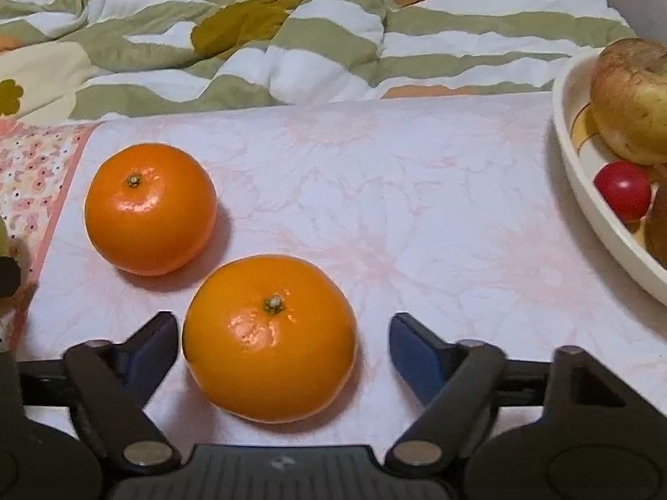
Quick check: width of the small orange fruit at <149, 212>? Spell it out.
Five centimetres
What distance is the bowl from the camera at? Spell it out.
Twenty-one centimetres
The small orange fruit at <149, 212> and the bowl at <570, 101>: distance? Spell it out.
Twenty-two centimetres
